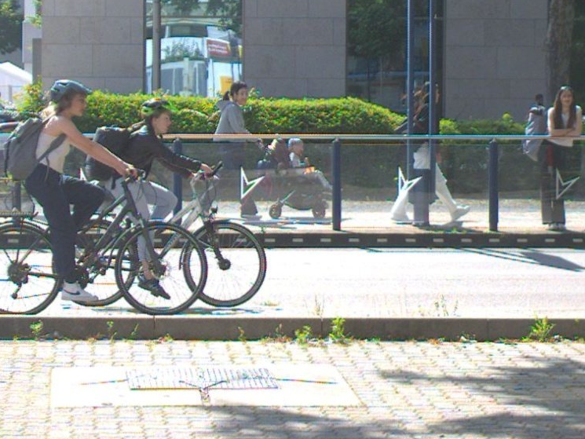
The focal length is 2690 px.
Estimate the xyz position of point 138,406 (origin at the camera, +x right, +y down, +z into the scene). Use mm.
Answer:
(-773, 935, 13552)

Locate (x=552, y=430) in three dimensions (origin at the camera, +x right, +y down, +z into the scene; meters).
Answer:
(1.23, 0.99, 12.80)

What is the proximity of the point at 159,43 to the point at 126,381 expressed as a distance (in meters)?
52.5

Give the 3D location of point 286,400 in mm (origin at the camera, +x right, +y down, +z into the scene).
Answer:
(-33, 910, 13676)

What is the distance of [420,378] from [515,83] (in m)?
52.6

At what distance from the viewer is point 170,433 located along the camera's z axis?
41.3 ft

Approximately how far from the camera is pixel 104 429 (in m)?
12.8

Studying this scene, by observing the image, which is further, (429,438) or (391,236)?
(391,236)

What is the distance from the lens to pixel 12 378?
14.5 metres

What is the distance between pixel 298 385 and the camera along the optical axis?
14.1 m

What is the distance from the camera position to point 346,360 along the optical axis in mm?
15325

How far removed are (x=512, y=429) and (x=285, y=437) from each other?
1091 mm

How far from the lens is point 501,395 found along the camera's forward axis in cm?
1388

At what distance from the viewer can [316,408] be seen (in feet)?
44.3

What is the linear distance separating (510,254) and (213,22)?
38.1 metres

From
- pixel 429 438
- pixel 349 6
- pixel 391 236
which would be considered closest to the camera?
pixel 429 438

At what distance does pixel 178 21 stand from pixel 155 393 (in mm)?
48094

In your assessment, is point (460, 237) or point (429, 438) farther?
point (460, 237)

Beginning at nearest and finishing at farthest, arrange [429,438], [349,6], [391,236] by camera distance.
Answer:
[429,438] < [391,236] < [349,6]

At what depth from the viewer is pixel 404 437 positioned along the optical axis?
12.6 metres

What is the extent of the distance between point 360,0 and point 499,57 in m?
3.73

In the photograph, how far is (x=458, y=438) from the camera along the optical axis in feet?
41.4
